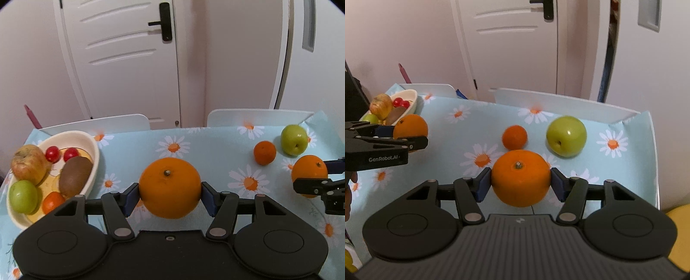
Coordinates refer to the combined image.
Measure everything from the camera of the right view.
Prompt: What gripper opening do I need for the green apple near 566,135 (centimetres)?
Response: 5.5

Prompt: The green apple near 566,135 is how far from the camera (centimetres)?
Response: 19.1

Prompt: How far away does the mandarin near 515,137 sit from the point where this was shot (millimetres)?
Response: 216

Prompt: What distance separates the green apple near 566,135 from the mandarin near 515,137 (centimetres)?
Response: 6.8

